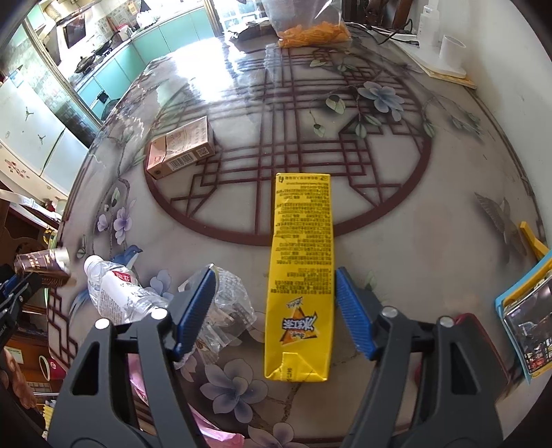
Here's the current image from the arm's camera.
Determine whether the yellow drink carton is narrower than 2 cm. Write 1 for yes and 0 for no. 0
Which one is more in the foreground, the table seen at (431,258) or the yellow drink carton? the yellow drink carton
